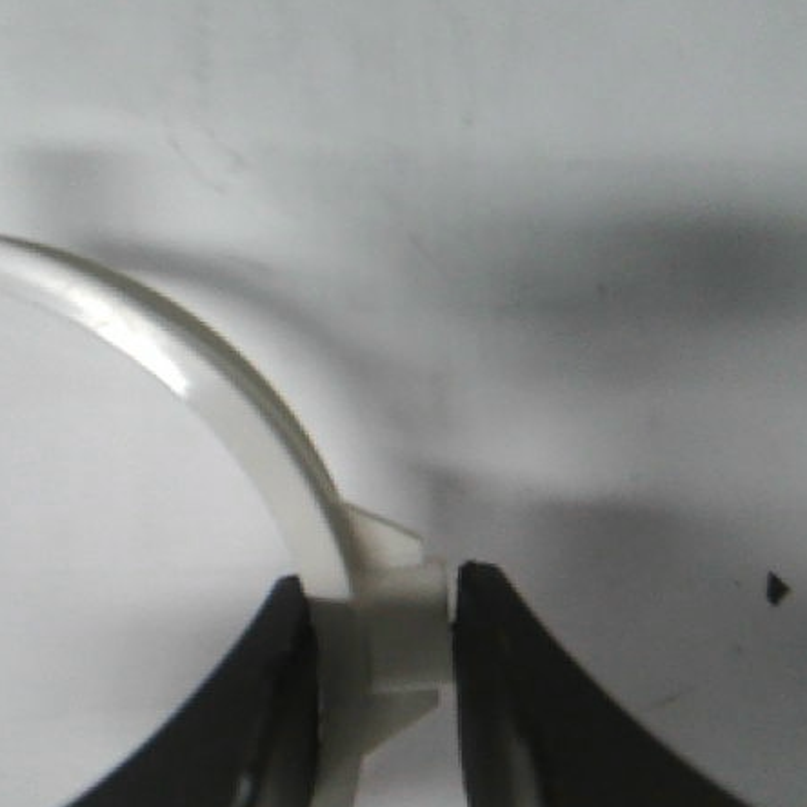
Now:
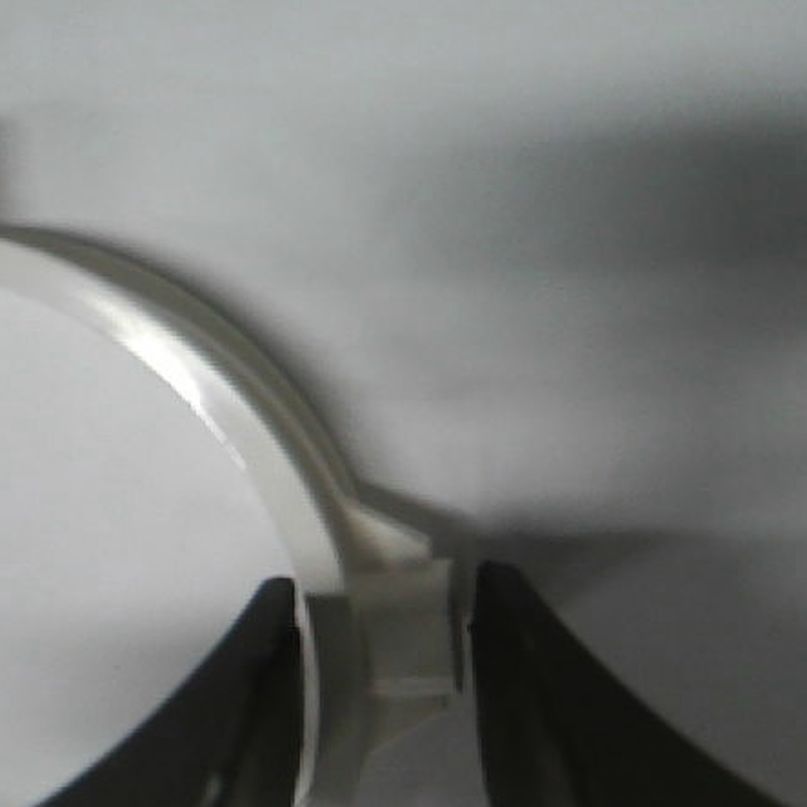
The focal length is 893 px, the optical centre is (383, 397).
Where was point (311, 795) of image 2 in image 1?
moved
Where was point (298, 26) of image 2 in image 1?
out of view
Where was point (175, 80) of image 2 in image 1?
out of view
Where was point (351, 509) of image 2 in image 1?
moved
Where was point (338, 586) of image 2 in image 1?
moved
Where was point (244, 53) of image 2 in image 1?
out of view
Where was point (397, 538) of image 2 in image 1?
moved
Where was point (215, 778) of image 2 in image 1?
on the gripper
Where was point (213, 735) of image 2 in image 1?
on the gripper
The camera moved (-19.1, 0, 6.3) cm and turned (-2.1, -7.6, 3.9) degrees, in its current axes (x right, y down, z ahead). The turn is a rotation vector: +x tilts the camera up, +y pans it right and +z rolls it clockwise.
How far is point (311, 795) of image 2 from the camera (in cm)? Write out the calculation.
In image 1: it moved, so can't triangulate
Depth by eye ≈ 11.4 cm
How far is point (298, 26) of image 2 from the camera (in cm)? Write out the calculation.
In image 1: out of view, so can't triangulate
Depth by eye ≈ 12.3 cm
